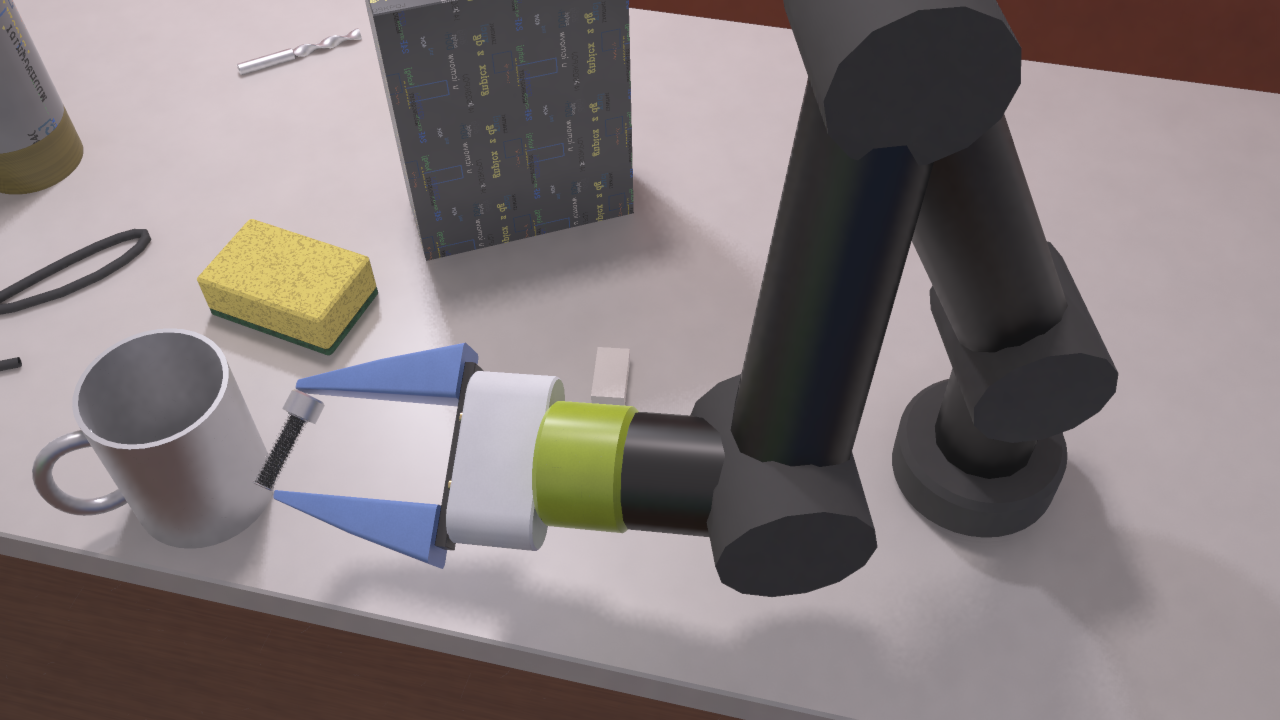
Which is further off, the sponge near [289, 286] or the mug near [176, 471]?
sponge
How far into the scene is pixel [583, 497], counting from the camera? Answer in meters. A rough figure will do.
0.56
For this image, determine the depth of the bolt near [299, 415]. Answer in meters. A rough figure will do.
0.62
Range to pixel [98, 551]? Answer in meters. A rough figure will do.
0.71
